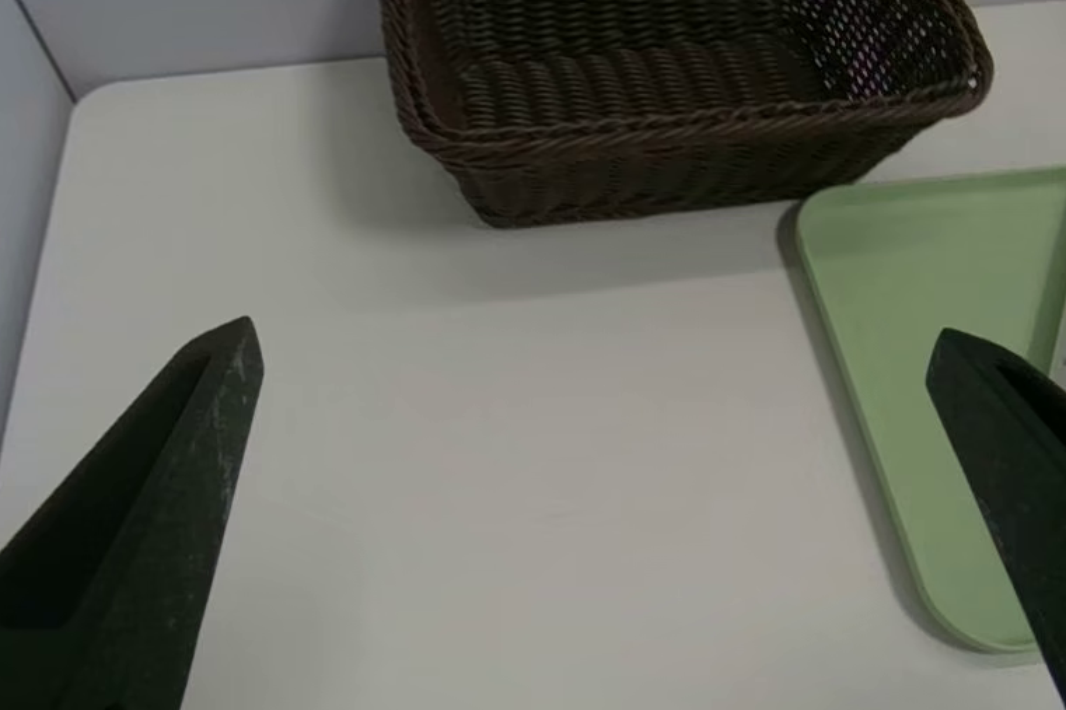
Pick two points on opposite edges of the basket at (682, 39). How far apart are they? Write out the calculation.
Real size: about 29.5 cm
Opposite edges: (389, 68), (971, 17)
Size in pixels = sqrt((971 - 389)^2 + (68 - 17)^2) = 584 px
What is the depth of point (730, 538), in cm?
41.8
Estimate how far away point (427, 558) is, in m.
0.416
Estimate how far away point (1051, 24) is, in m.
0.611
